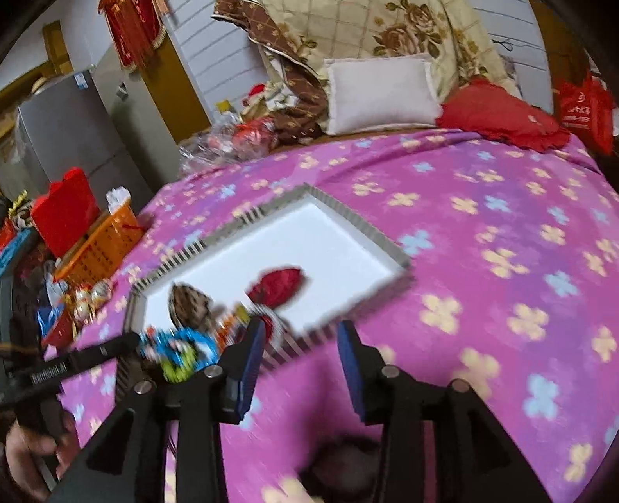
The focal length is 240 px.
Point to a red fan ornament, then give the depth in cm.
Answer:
(277, 286), 23.3 cm

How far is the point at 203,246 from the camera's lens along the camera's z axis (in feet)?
1.092

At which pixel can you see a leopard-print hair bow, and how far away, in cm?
[190,305], 22.8 cm

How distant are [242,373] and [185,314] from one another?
186mm

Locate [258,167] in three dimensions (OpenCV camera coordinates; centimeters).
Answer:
(-14.0, -23.8, 63.2)

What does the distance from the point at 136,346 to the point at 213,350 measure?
0.078 meters

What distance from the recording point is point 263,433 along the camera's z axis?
144 mm

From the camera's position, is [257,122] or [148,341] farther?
[257,122]

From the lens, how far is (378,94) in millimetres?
659

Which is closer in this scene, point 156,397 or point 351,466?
point 156,397

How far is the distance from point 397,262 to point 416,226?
8.8 cm

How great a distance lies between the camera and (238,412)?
0.059 meters

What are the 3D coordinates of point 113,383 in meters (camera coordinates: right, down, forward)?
(-0.273, 0.181, 0.211)

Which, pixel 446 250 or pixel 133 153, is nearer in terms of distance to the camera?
pixel 446 250

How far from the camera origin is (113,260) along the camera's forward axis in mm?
479

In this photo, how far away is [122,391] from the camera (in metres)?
0.167

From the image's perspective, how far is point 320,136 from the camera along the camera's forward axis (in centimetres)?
80.3

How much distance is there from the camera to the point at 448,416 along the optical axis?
0.053m

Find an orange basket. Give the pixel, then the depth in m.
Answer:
(102, 238), 0.441 m

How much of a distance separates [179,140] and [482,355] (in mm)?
1615
